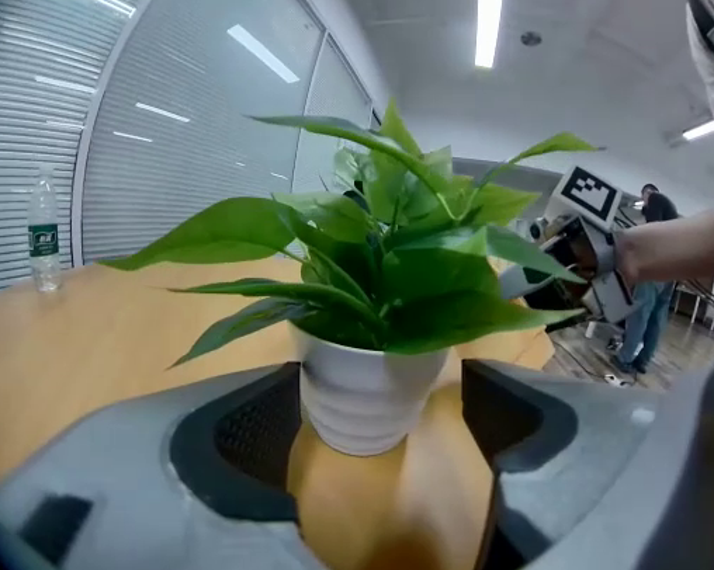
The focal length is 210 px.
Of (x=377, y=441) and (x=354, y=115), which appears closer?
(x=377, y=441)

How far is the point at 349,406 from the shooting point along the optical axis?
107 millimetres

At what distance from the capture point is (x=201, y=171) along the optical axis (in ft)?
2.461

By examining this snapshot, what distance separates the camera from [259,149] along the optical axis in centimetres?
98.1

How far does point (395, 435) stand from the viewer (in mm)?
128

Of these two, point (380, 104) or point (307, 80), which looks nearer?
point (307, 80)

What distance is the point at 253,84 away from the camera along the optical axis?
77.5 cm

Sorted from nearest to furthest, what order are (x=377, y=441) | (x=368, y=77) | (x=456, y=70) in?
(x=377, y=441) < (x=368, y=77) < (x=456, y=70)

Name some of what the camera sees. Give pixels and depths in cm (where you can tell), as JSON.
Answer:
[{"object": "water bottle", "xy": [44, 236]}, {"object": "white ribbed flower pot", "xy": [364, 390], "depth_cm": 10.0}]

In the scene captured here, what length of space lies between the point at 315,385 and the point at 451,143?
3.607 m

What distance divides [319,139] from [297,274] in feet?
4.402

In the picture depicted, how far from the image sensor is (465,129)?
2452 mm

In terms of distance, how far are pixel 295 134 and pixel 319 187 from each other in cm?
46.1

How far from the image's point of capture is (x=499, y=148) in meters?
2.324

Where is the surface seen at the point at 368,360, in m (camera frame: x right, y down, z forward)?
(0.005, 0.032, 0.090)

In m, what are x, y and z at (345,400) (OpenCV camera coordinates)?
(-0.007, 0.061, 0.106)

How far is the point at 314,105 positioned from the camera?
1215 millimetres

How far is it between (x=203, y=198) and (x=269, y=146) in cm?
49.6
